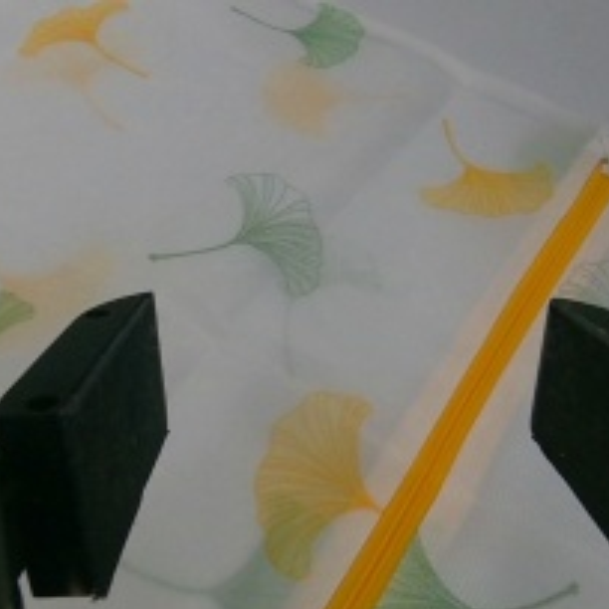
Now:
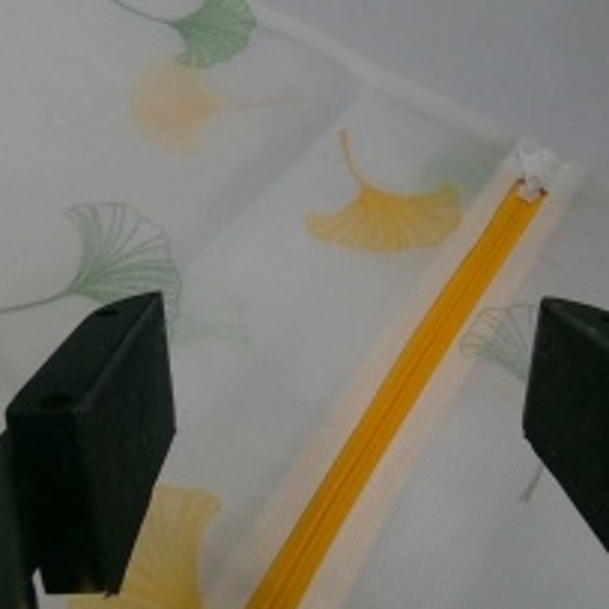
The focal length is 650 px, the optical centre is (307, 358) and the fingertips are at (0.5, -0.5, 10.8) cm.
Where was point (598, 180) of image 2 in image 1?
out of view
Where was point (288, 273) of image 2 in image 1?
[409, 232]
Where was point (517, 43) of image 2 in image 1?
[592, 46]
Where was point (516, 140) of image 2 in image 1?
[597, 127]
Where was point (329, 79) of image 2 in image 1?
[430, 78]
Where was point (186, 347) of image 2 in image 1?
[329, 290]
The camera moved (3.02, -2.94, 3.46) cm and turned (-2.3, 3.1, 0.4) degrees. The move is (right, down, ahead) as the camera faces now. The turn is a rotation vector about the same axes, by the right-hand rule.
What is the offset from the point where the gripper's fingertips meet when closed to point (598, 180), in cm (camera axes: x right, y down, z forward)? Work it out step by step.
Same point in image 1: out of view, so can't triangulate
Depth ≈ 24.9 cm
Right of the camera = (x − centre x) × depth ÷ focal length = (598 − 307) × 24.9 ÷ 650 = 11.1 cm
Down from the camera = (y − centre y) × depth ÷ focal length = (180 − 358) × 24.9 ÷ 650 = -6.8 cm
From the fingertips = (right, down, depth) − fingertips = (11.1, -6.8, 24.9) − (0.5, -0.5, 10.8) = (10.6, -6.3, 14.1) cm
Between the fingers? no
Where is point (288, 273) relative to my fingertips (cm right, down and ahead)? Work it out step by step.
Same point in image 1: (409, 232)
Lens distortion: small
With the camera's turn undone = (409, 232) rotated by (2.3, -3.1, -0.4) degrees = (373, 205)
Disparity in x = 373 − 288 = 85 px
Pixels from centre = 373 − 307 = 66 px
Depth = (focal length × move right − pixels from centre × move ahead) ÷ disparity = (650 × 3.02 − 66 × 3.46) ÷ 85 = (1963 − 228.36) ÷ 85 = 1734.64 ÷ 85 = 20.4 cm
Right of the camera = (x − centre x) × depth ÷ focal length = (288 − 307) × 20.4 ÷ 650 = -0.6 cm
Down from the camera = (y − centre y) × depth ÷ focal length = (273 − 358) × 20.4 ÷ 650 = -2.7 cm
From the fingertips = (right, down, depth) − fingertips = (-0.6, -2.7, 20.4) − (0.5, -0.5, 10.8) = (-1.1, -2.2, 9.6) cm
Between the fingers? no
